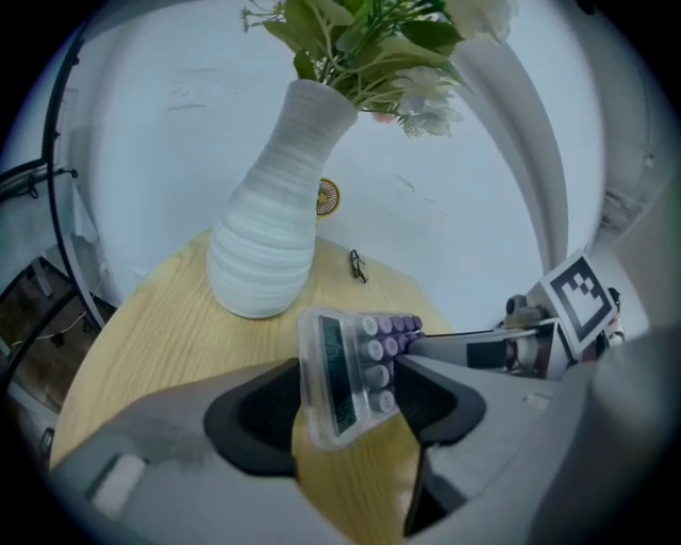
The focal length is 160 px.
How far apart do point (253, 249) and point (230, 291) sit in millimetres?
45

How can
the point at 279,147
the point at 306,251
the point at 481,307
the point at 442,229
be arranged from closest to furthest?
the point at 279,147
the point at 306,251
the point at 442,229
the point at 481,307

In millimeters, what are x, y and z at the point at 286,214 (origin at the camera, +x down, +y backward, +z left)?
(-41, -102, 39)

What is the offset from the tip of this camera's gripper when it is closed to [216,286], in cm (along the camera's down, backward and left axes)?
(-4.3, -0.7, 11.8)

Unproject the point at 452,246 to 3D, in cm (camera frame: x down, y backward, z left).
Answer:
(-10.5, -52.7, -40.4)

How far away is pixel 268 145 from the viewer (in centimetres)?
8.8

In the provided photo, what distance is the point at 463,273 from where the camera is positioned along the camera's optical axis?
24.18 inches

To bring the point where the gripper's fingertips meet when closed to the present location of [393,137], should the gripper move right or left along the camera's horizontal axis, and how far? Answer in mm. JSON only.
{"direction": "right", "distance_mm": 114}

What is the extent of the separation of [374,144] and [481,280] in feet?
2.632

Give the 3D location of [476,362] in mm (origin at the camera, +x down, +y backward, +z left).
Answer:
(63, -87, -94)

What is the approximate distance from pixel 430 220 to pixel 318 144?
1.570ft

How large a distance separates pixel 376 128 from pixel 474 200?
409 mm

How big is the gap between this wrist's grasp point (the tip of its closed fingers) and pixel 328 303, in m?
0.121

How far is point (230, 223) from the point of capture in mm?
97

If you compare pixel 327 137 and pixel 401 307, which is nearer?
pixel 327 137

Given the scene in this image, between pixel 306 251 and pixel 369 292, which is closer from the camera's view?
pixel 306 251

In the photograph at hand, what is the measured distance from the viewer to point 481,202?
44.6 cm

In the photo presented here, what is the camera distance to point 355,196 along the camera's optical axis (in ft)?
1.284

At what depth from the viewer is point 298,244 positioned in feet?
0.396

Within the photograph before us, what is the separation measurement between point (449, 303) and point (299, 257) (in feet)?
2.710

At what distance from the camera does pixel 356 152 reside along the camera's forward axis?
1.088 feet

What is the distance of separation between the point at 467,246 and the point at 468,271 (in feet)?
0.478

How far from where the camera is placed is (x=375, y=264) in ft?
1.530

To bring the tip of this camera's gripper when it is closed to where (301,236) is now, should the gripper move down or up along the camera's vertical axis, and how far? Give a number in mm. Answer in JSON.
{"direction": "up", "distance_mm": 83}

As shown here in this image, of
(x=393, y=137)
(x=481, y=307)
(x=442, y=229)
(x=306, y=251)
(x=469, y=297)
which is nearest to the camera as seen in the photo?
(x=306, y=251)

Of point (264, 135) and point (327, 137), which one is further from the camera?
point (264, 135)

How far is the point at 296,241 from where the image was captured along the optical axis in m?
0.117
